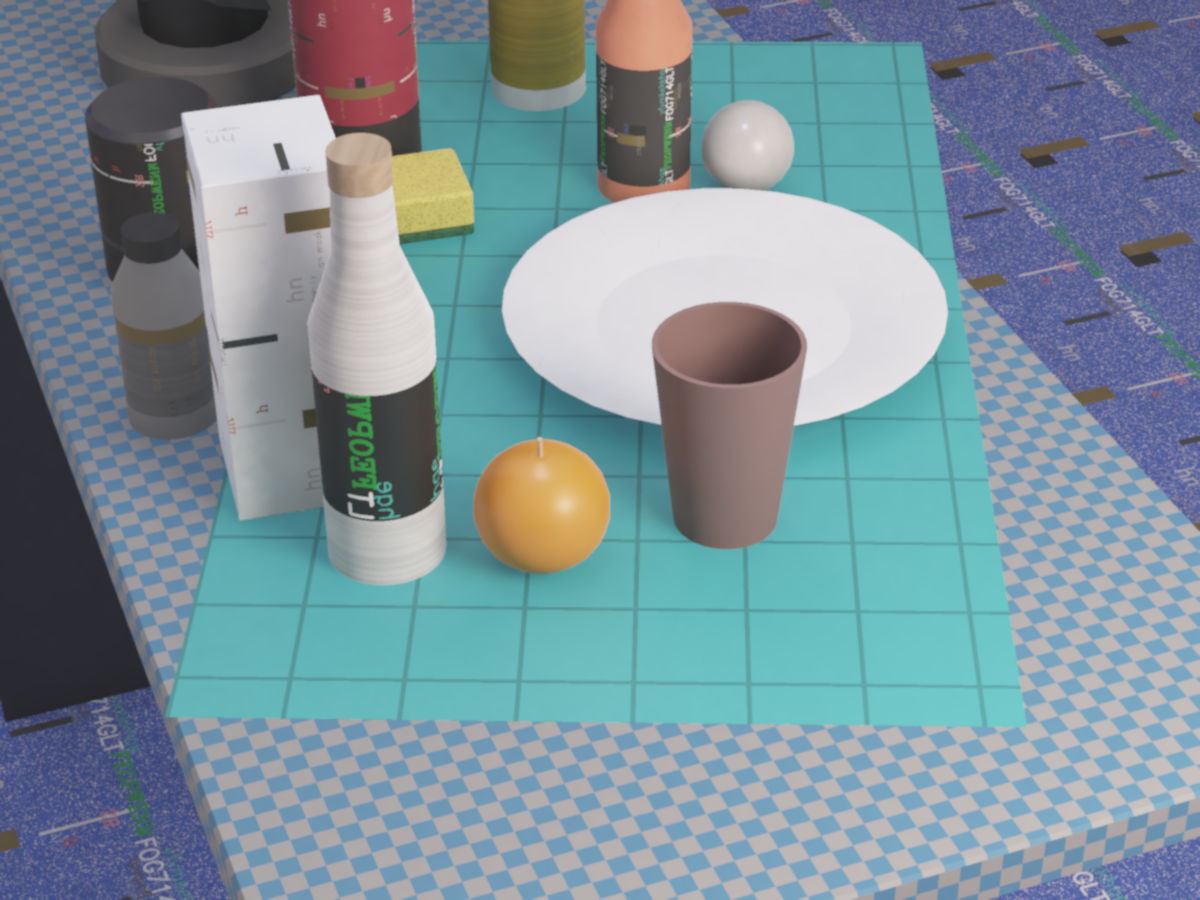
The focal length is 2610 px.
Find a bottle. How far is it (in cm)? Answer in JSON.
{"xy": [162, 332], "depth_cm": 136.1}
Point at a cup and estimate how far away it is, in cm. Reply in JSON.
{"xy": [727, 423], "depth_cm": 126.3}
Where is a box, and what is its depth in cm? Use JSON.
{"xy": [262, 288], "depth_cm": 126.6}
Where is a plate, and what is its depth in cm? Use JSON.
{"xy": [719, 252], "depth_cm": 154.1}
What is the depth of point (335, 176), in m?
1.183
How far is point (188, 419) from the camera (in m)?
1.397
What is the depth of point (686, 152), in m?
1.588
